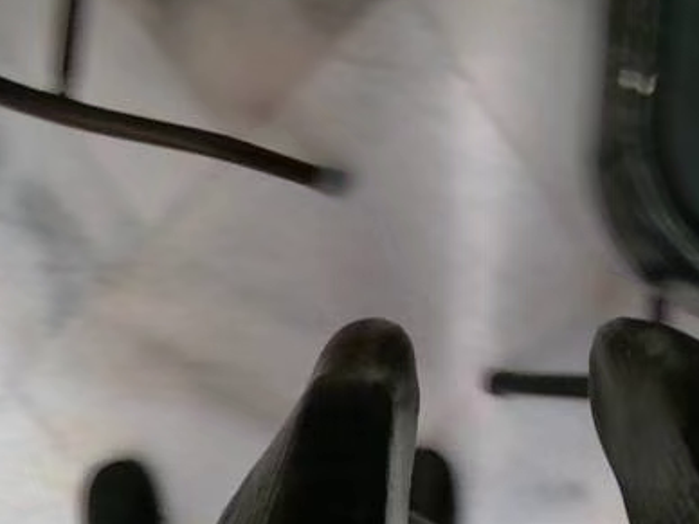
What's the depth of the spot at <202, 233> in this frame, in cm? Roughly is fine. 70 centimeters from the camera.
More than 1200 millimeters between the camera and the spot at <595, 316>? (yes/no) no
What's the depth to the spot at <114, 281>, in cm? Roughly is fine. About 71 centimeters.
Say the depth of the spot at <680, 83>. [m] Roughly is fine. That's 0.24 meters.
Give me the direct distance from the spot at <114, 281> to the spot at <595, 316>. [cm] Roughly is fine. Approximately 45 centimeters.
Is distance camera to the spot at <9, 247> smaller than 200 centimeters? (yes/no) yes
